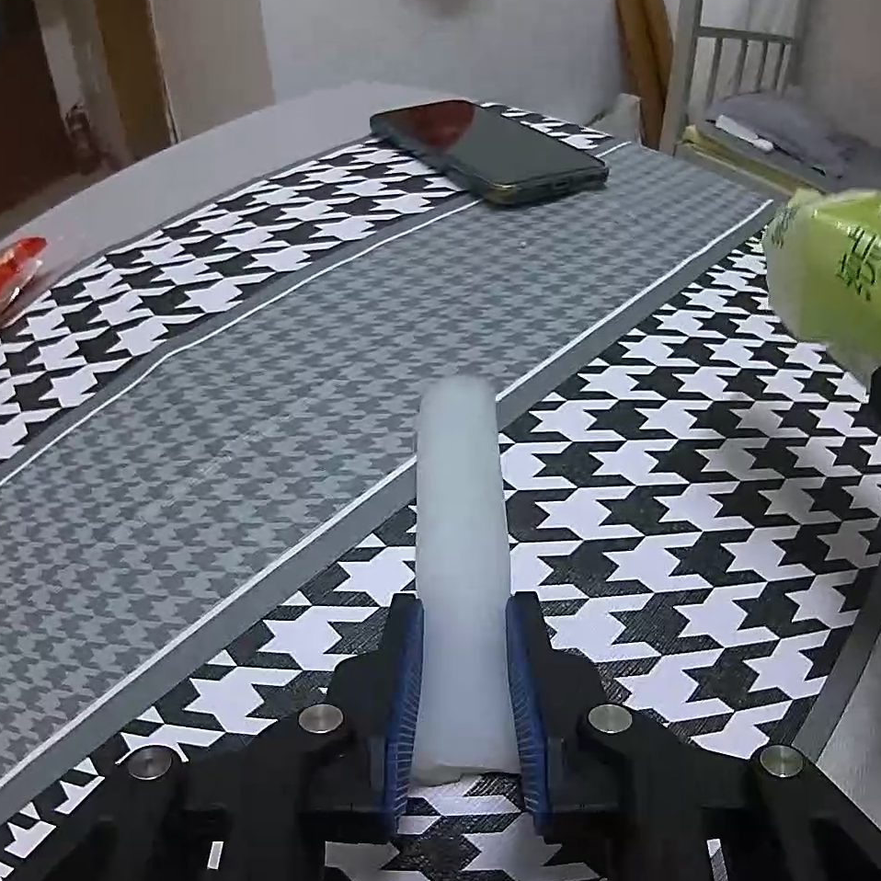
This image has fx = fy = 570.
In the actual world, the black phone near [491, 154] is how far from the white foam stick near [465, 718]?
28.2 cm

need width of the white foam stick
2.1 cm

Can you tell how far the black phone is from the camera?
28.0 cm

